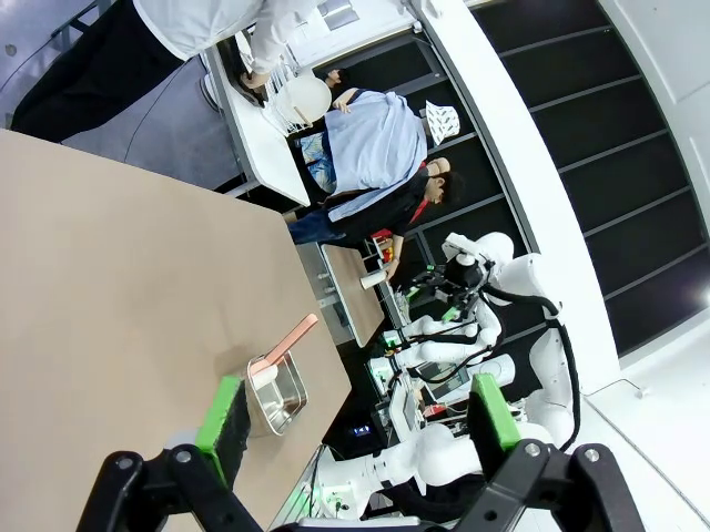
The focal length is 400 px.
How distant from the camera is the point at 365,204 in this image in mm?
2140

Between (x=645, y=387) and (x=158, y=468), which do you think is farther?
(x=645, y=387)

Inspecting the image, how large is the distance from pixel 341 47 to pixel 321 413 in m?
4.418

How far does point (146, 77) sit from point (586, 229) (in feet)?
14.003

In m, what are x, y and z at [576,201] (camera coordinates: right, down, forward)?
(2.395, -0.765, 3.851)

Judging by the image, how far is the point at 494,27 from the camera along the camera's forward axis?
12.632 ft

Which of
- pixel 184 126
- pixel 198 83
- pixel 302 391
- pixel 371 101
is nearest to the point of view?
pixel 302 391

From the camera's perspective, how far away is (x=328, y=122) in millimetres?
1904

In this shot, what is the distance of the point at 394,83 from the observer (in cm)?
424.1

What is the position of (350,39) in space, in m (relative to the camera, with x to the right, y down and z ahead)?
(-0.045, -2.712, 4.166)

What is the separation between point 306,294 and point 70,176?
0.797 meters

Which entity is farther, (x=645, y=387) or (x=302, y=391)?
(x=645, y=387)

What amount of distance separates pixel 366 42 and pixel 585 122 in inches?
104.61

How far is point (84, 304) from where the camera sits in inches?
14.79

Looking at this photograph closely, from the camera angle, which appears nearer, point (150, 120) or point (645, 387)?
point (150, 120)

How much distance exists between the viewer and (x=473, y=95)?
3892 mm

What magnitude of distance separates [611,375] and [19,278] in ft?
16.075

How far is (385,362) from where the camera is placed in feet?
7.166

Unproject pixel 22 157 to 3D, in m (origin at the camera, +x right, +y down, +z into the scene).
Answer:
(-0.373, -0.129, 0.331)

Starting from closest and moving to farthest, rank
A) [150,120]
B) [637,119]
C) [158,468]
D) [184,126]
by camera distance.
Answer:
[158,468] < [150,120] < [184,126] < [637,119]

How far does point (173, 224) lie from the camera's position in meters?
0.617

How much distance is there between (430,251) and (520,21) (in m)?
2.972

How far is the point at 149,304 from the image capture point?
489mm
